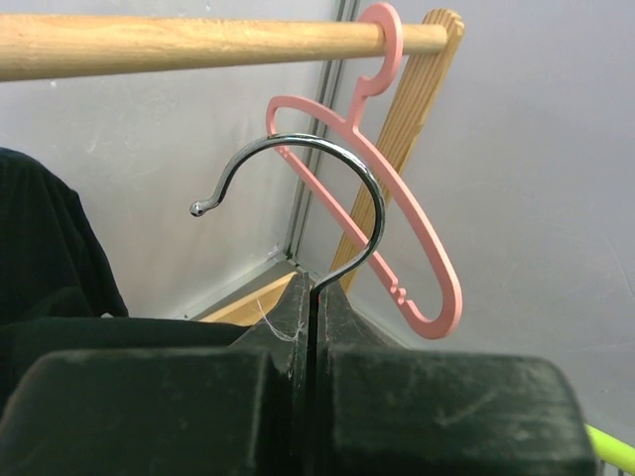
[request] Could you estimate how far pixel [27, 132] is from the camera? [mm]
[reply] 387 mm.
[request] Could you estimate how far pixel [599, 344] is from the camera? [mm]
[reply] 618 mm.
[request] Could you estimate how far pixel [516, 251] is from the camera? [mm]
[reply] 643 mm.
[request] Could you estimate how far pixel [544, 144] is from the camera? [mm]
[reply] 558 mm.
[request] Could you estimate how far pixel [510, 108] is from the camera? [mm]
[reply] 566 mm.
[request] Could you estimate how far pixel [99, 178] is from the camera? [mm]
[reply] 475 mm.
